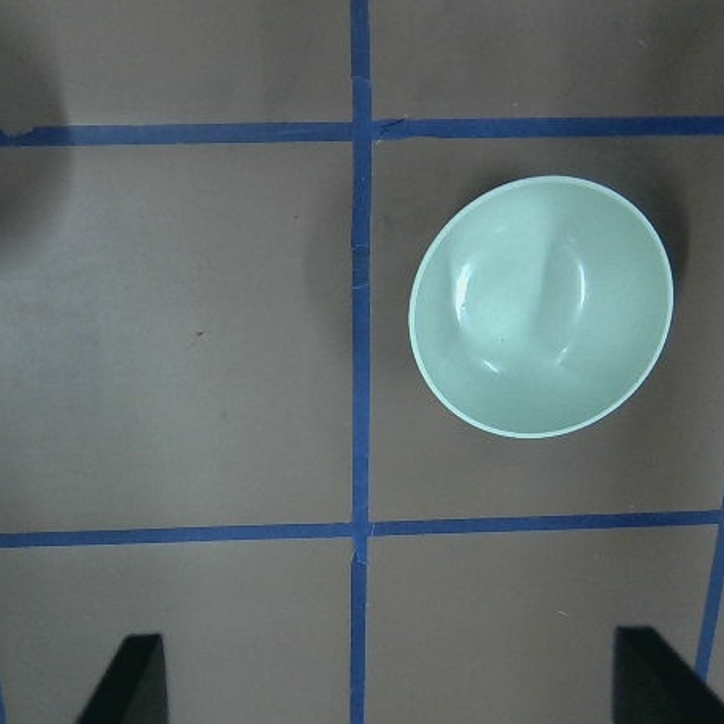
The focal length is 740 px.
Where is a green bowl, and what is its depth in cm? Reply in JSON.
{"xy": [540, 310], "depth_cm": 42.6}
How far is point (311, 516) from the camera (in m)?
0.47
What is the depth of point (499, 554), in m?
0.48
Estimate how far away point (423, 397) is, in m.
0.45
